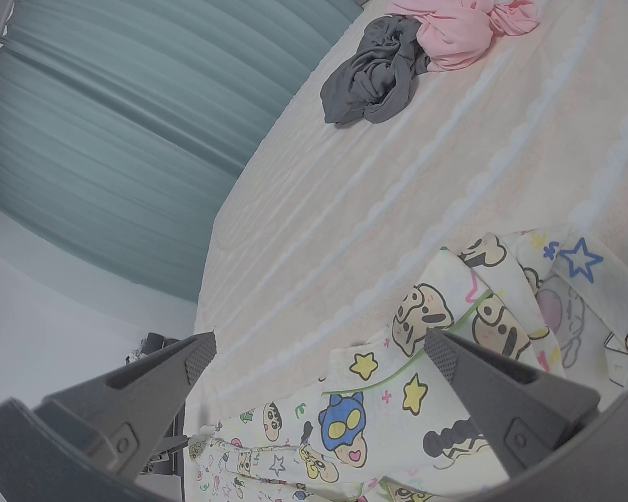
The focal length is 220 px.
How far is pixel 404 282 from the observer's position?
7.19 inches

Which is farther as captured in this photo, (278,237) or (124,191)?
(124,191)

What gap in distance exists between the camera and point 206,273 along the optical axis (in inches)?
35.62

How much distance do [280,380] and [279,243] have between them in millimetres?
228

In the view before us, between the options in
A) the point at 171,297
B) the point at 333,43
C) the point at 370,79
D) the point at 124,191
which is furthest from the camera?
the point at 171,297

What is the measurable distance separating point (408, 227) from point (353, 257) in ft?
0.23

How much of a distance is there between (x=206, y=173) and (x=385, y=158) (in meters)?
1.51

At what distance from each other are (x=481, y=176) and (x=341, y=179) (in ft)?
0.66

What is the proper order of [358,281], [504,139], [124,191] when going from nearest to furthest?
1. [504,139]
2. [358,281]
3. [124,191]

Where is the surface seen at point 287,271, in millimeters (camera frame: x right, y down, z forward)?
(-42, 33, 347)

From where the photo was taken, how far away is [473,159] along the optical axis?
0.515 ft

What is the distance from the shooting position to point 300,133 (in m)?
0.58

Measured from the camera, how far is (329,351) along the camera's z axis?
222 millimetres

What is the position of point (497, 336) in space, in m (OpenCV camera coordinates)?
(0.093, 0.046, 0.091)

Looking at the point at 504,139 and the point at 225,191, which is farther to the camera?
the point at 225,191

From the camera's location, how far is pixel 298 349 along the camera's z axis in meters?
0.26

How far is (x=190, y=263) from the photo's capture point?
191.3 centimetres

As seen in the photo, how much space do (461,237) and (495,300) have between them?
69 millimetres

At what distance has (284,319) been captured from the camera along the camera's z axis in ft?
1.00

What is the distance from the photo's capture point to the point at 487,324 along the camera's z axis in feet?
0.32

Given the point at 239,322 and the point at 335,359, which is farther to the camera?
the point at 239,322

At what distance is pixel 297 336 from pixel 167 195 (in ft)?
5.51

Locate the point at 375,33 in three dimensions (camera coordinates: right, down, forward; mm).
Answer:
(100, -344, 248)
